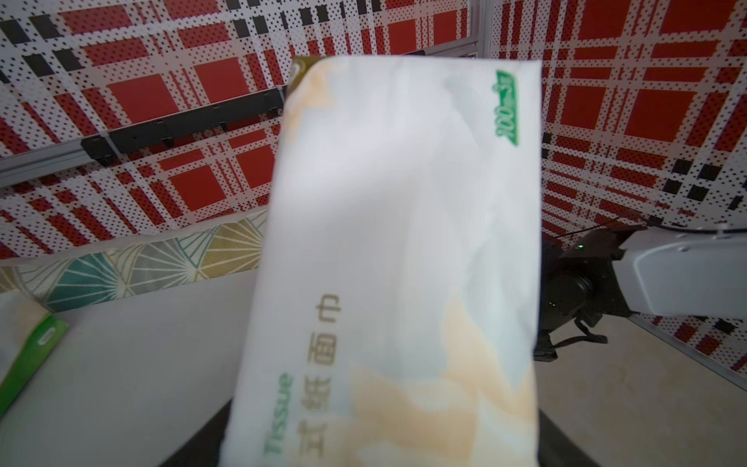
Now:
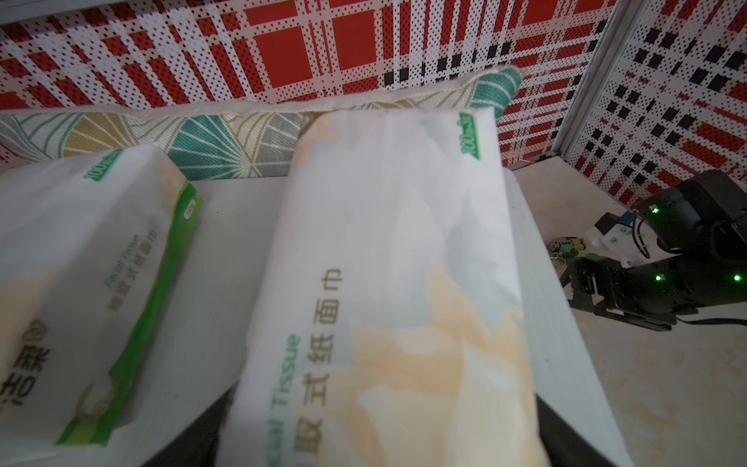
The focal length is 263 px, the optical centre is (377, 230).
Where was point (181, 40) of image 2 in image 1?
[102, 190]
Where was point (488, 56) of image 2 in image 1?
hidden
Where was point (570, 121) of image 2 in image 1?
hidden
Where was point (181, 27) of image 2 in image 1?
[102, 182]
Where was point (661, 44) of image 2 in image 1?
hidden
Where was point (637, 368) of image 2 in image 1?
[547, 405]
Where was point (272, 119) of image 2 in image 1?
[143, 249]
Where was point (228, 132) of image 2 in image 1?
[109, 264]
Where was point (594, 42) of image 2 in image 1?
hidden
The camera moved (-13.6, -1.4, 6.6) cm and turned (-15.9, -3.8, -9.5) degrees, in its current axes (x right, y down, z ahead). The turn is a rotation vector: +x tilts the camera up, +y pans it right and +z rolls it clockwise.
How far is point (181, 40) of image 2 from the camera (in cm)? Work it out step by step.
In image 1: (102, 190)
Lens distortion: small, but non-square pixels can throw off triangulation
Depth by eye ≈ 34.6 cm
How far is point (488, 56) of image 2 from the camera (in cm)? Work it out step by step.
In image 1: hidden, so can't triangulate
Depth by eye ≈ 52.4 cm
